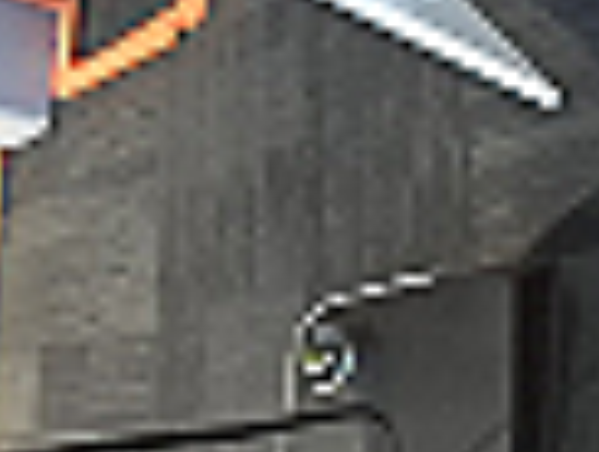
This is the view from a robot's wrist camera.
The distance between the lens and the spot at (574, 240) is 2.9 ft.
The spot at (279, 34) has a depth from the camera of 4.2 ft.
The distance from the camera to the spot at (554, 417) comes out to 2.0 ft.
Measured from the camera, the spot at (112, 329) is 4.8 ft away.
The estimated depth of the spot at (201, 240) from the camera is 4.4 ft.
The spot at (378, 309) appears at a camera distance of 2.3 ft.
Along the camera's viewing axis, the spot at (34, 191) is 5.7 ft out.
